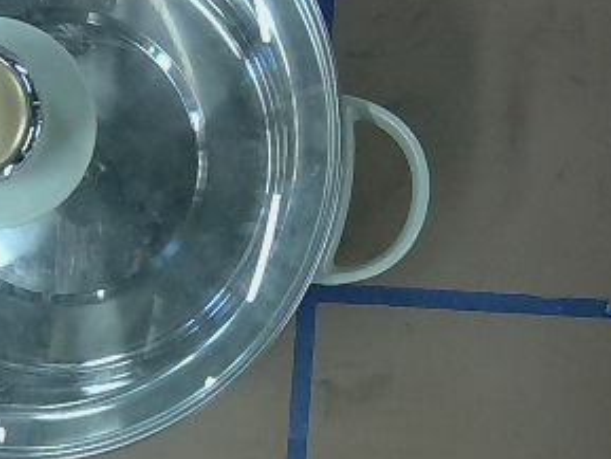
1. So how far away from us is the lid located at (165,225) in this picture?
Close to 450 millimeters.
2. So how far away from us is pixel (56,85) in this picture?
Close to 313 millimeters.
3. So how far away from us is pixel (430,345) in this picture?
Close to 496 millimeters.
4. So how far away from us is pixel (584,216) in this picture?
Close to 500 millimeters.
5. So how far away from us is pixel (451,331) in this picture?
Close to 496 millimeters.
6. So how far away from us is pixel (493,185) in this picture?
Close to 498 millimeters.
